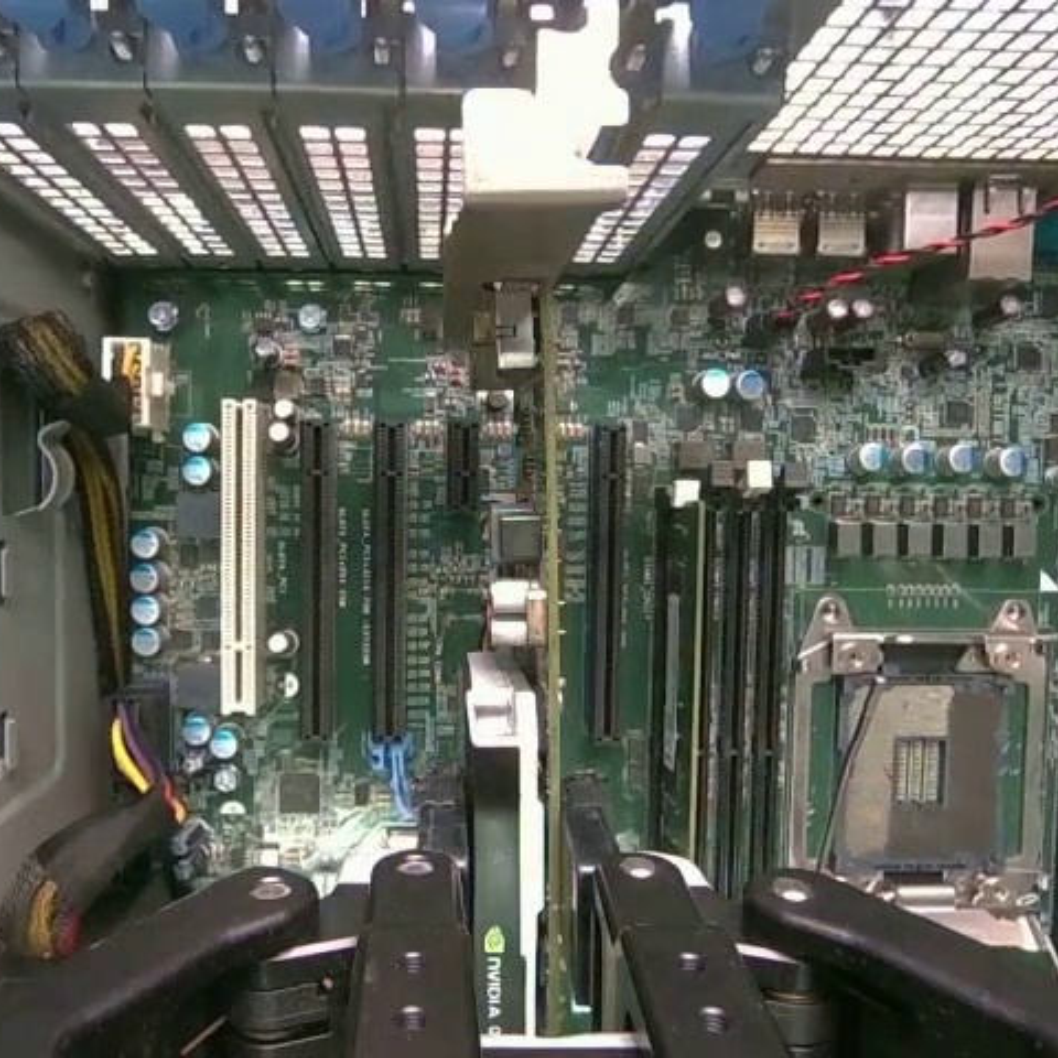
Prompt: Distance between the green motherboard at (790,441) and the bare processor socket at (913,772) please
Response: 10.4 cm.

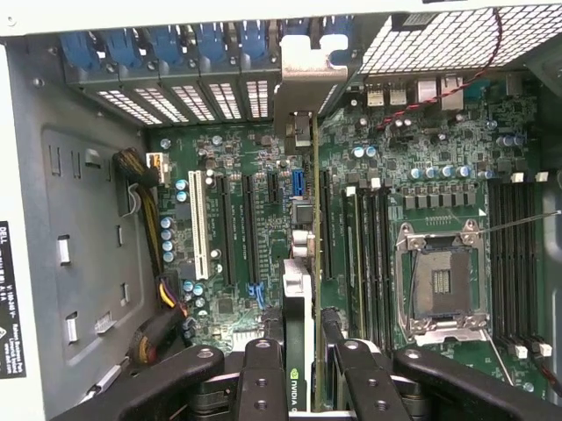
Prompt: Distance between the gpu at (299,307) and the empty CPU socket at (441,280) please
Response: 20.1 cm.

